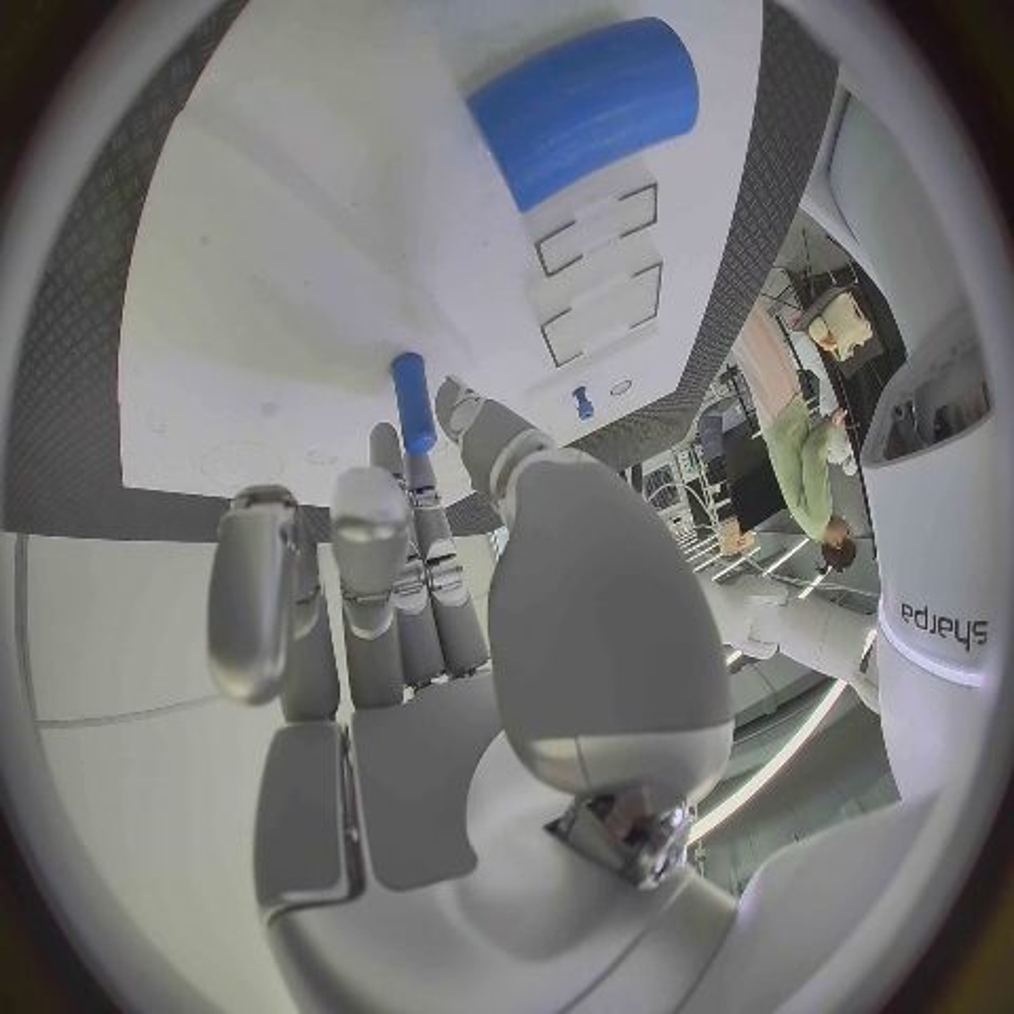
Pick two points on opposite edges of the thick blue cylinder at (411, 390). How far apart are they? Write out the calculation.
Physical size ~ 4.7 cm
Edges: (406, 353), (422, 454)
Size in the image = sqrt((422 - 406)**2 + (454 - 353)**2) = 102 px
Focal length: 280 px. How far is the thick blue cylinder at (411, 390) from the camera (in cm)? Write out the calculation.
Distance = focal length * physical size / size in the image = 280 * 4.7 / 102 = 12.9 cm
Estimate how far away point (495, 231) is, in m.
0.093
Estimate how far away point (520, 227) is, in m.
0.093
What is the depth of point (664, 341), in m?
0.199
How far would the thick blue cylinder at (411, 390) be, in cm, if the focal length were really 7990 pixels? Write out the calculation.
Distance = focal length * physical size / size in the image = 7990 * 4.7 / 102 = 368.2 cm
